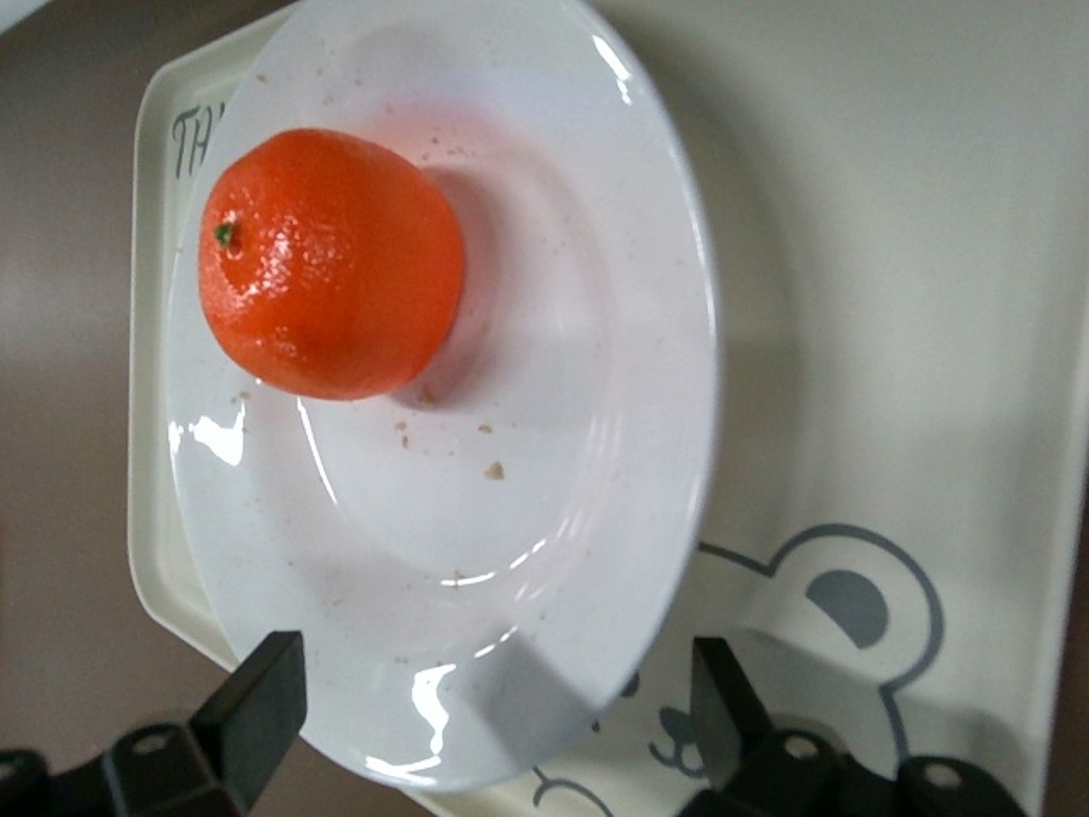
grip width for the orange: 2.8 inches
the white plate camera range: 6.9 inches
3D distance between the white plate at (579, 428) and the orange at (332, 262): 2.9 inches
